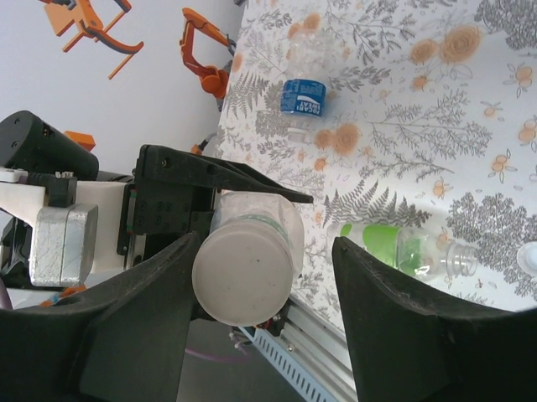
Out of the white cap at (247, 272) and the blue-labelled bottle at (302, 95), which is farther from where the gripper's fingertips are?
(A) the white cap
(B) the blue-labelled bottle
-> (B) the blue-labelled bottle
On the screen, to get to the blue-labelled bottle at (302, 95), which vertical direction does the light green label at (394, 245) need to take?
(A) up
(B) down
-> (A) up
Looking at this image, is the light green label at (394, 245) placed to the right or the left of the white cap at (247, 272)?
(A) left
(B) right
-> (B) right
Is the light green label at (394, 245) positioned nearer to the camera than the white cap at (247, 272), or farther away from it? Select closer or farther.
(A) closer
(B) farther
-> (B) farther
